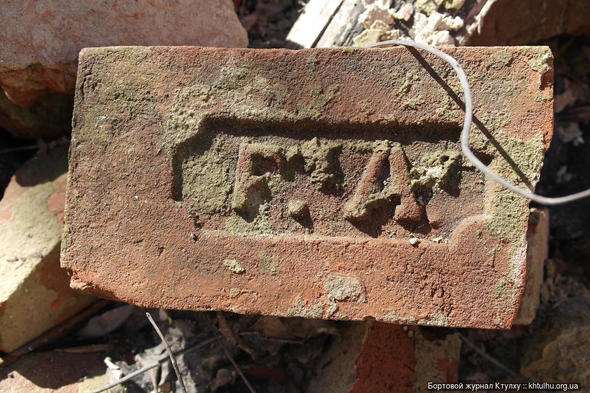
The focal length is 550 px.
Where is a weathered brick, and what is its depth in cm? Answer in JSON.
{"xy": [306, 181], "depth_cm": 29.7}
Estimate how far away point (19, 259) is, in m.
0.339
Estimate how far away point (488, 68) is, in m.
0.285
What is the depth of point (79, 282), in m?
0.297
